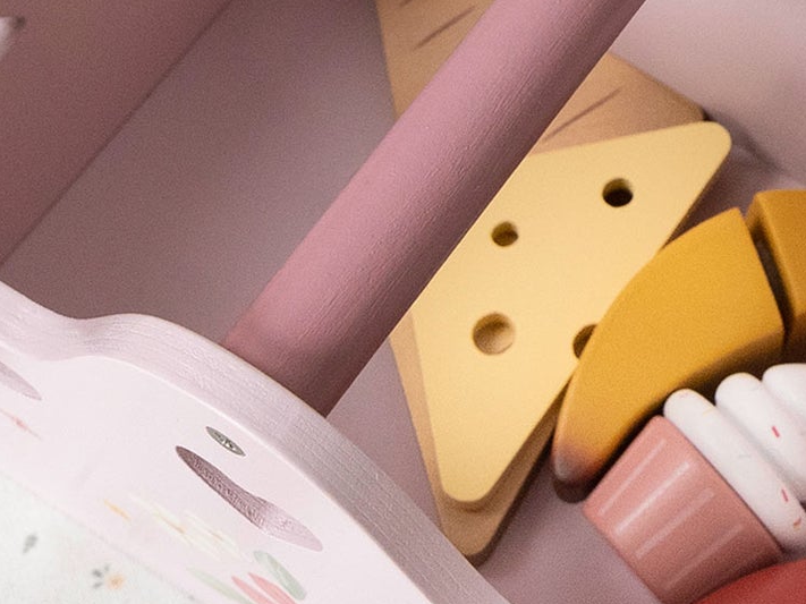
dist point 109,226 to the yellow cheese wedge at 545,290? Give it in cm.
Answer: Approximately 8.8 centimetres.
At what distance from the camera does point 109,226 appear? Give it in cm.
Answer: The depth is 60.0 centimetres.
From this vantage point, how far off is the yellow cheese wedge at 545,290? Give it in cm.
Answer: Depth: 58.4 centimetres.
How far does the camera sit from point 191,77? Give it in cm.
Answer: Approximately 61.7 centimetres.
